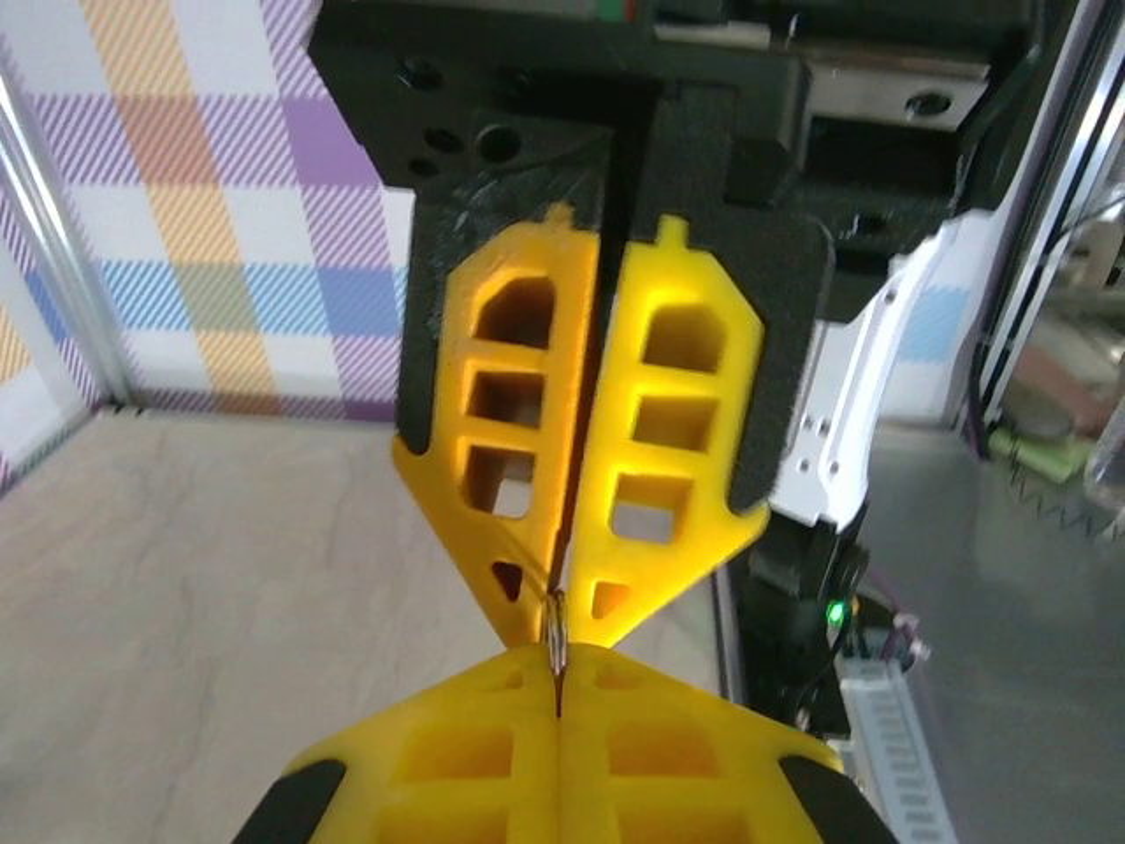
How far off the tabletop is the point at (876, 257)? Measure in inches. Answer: 16.2 inches
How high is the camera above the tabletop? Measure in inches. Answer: 18.1 inches
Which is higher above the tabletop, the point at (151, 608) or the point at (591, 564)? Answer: The point at (591, 564)
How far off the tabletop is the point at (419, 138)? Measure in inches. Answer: 17.1 inches
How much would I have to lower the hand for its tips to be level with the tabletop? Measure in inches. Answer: 14.9 inches
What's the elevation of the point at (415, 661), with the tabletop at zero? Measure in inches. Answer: 0.0 inches
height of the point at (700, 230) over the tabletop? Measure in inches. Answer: 16.9 inches
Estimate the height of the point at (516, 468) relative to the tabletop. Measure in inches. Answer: 15.6 inches
